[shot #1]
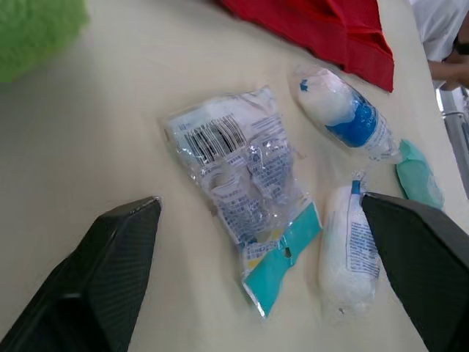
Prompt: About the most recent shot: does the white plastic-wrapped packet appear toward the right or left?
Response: Right

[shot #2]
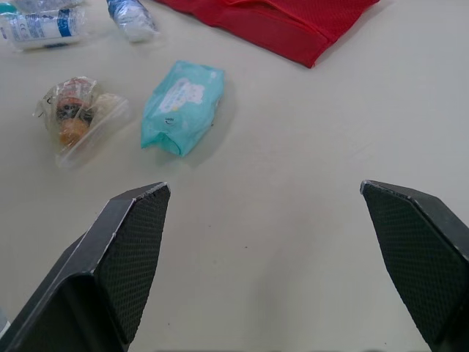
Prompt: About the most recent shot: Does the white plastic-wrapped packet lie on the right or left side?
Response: Left

